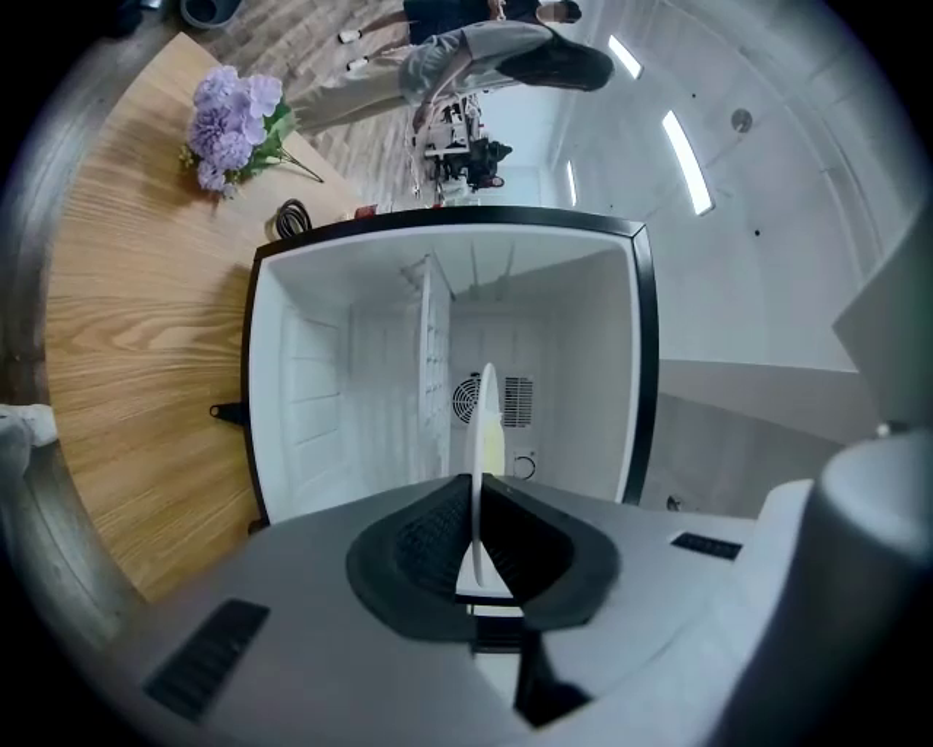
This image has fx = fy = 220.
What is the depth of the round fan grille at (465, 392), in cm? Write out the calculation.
Actual span: about 7.3 cm
Endpoints: (458, 417), (471, 377)
Span in the image = sqrt((471 - 458)^2 + (417 - 377)^2) = 42 px
Distance = focal length * actual span / span in the image = 220 * 7.3 / 42 = 38.2 cm
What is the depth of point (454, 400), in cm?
37.5
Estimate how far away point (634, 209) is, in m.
2.665
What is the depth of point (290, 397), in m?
0.254
